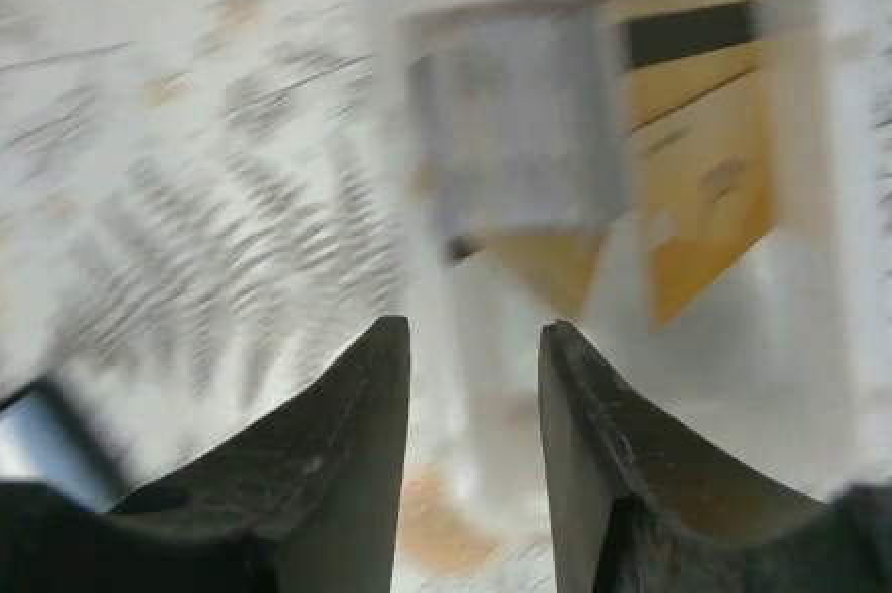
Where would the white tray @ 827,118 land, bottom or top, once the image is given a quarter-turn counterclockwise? top
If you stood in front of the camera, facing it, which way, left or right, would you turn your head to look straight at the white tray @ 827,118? left
